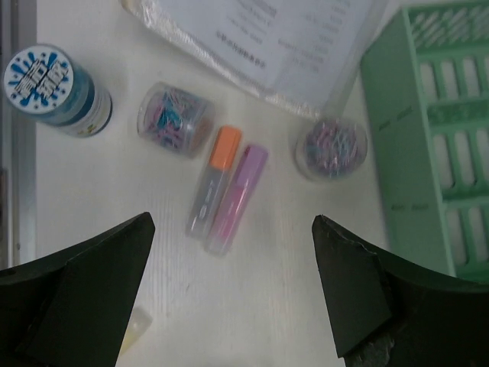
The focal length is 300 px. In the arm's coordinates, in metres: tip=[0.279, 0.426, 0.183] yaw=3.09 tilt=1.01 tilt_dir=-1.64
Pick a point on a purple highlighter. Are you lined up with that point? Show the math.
Purple highlighter: at (238, 199)
Going straight down, the gripper lands at: (233, 222)
Offset right in the image ~ 0.004 m
Offset up in the image ~ 0.023 m
Image right, in the arm's axes = (cos(yaw), sin(yaw)) = (cos(3.09), sin(3.09)) = (-0.999, 0.052)
Image up, in the arm's axes = (-sin(yaw), cos(yaw)) = (-0.052, -0.999)
Move = offset right * image right + offset up * image up = 0.004 * (-0.999, 0.052) + 0.023 * (-0.052, -0.999) = (-0.005, -0.023) m
Target = tip + move = (0.279, 0.426) + (-0.005, -0.023) = (0.274, 0.403) m
Length of the move = sqrt((-0.005)**2 + (-0.023)**2) = 0.024 m
Lined up (within 0.02 m)? 0.024 >= 0.02, so no
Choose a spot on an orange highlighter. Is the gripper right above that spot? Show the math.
Orange highlighter: at (215, 180)
Going straight down, the gripper lands at: (233, 222)
Offset right in the image ~ -0.019 m
Offset up in the image ~ 0.042 m
Image right, in the arm's axes = (cos(yaw), sin(yaw)) = (cos(3.09), sin(3.09)) = (-0.999, 0.052)
Image up, in the arm's axes = (-sin(yaw), cos(yaw)) = (-0.052, -0.999)
Move = offset right * image right + offset up * image up = -0.019 * (-0.999, 0.052) + 0.042 * (-0.052, -0.999) = (0.017, -0.043) m
Target = tip + move = (0.279, 0.426) + (0.017, -0.043) = (0.296, 0.383) m
Length of the move = sqrt(0.017**2 + (-0.043)**2) = 0.046 m
Lined up (within 0.02 m)? 0.046 >= 0.02, so no
